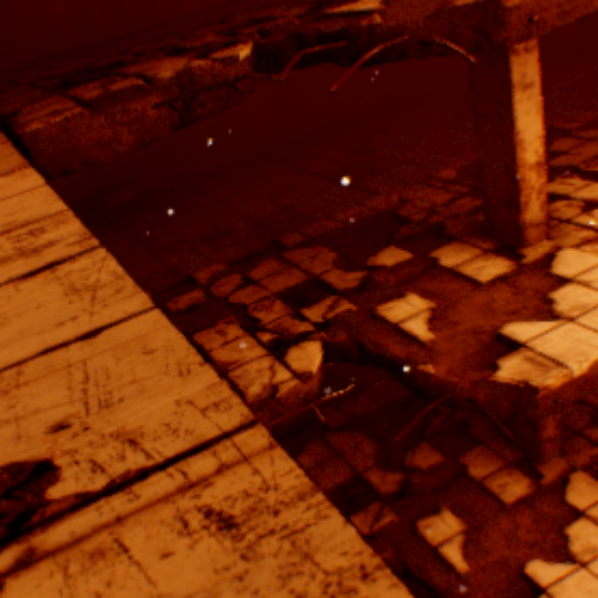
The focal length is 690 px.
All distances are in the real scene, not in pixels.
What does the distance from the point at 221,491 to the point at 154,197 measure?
42.8ft

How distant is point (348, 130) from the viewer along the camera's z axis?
14.6 m

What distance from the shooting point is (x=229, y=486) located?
0.95 meters

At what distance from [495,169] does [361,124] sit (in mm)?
7382

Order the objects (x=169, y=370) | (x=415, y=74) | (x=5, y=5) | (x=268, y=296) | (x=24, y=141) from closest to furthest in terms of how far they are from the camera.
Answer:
(x=169, y=370), (x=24, y=141), (x=268, y=296), (x=5, y=5), (x=415, y=74)

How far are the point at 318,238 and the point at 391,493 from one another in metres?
3.58

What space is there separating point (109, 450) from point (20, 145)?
14.4ft

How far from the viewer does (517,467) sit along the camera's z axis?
9531mm

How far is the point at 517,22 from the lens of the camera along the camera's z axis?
4.61m

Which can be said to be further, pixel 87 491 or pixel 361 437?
pixel 361 437

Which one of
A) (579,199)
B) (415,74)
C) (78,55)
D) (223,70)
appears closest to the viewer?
(223,70)

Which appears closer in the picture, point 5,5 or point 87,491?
point 87,491

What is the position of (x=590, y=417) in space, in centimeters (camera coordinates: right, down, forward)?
(396, 165, 1019)

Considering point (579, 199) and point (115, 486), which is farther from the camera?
point (579, 199)

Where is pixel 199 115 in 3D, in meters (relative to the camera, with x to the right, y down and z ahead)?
(-0.80, -1.42, 5.30)

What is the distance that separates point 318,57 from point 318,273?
129 inches

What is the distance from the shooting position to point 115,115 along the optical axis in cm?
479

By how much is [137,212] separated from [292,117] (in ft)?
13.4

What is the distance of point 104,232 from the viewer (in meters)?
12.2

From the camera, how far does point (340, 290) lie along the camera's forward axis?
8050 millimetres

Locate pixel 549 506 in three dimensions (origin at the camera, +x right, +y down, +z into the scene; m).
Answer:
(2.97, 2.52, 8.84)

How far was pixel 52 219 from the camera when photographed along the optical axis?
2.39m

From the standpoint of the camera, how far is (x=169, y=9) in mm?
12788
